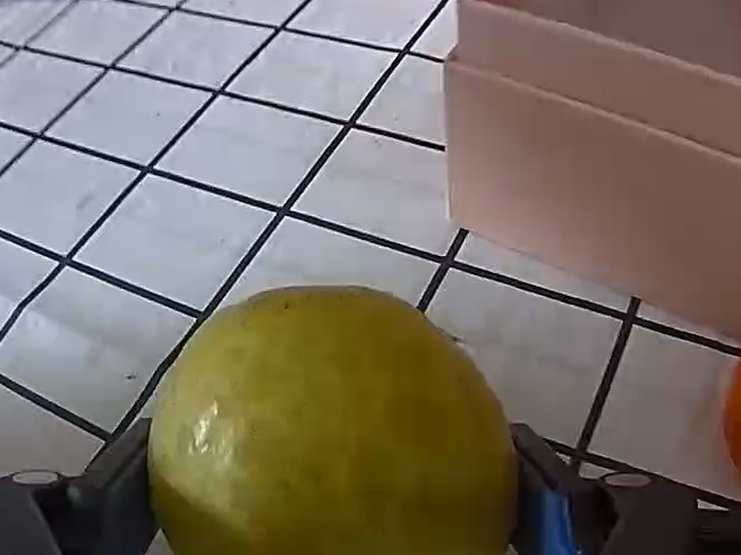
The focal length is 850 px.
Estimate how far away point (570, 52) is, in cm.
16.1
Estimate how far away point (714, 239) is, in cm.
16.7
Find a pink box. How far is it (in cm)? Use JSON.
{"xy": [638, 127], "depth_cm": 16.1}
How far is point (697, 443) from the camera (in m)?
0.17
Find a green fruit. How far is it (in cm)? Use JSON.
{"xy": [330, 449], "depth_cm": 9.9}
